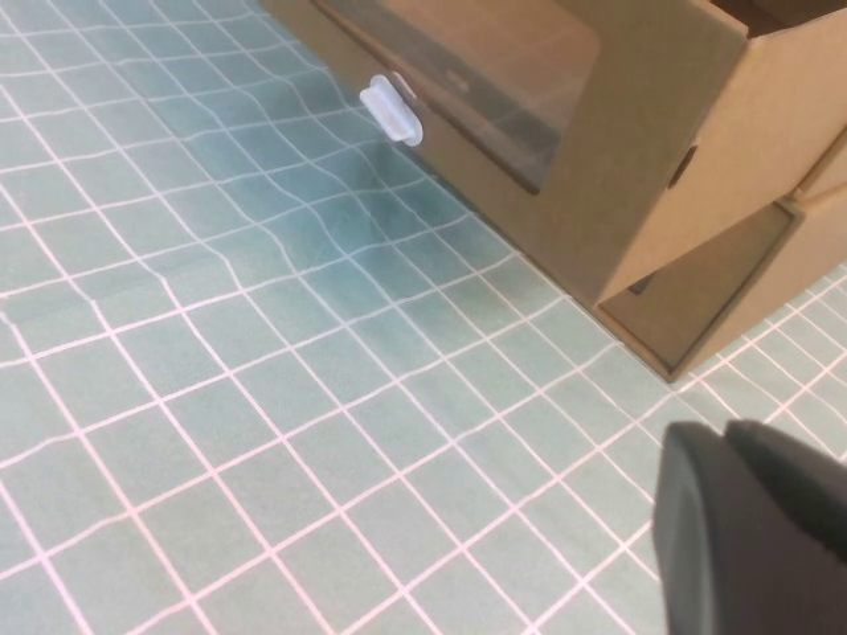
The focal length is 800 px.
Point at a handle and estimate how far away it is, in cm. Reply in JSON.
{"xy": [391, 109], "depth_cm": 36.1}
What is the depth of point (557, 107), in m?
0.316
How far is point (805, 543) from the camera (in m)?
0.070
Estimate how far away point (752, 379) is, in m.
0.551
